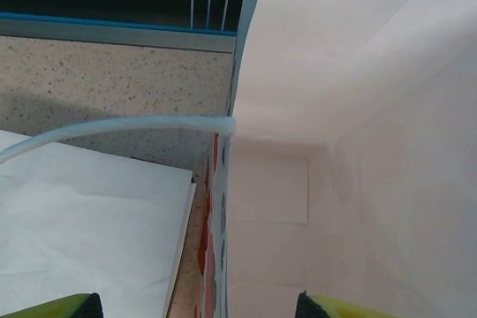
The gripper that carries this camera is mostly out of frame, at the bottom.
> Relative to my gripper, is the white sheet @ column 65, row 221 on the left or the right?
Left.
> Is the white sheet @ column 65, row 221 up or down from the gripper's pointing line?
Down.
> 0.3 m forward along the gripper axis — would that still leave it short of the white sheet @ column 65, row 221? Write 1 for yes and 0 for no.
0
